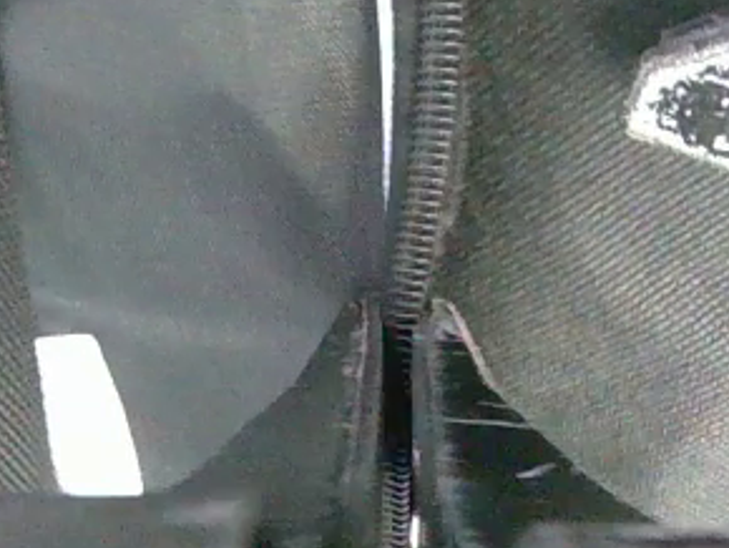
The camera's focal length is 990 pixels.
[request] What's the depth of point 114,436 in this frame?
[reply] 205 millimeters
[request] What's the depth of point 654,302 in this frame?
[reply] 155 millimeters
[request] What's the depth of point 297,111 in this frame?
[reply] 153 millimeters
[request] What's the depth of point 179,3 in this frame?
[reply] 156 millimeters
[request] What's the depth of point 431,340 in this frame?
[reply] 126 millimeters
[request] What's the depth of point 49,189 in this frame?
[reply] 181 millimeters
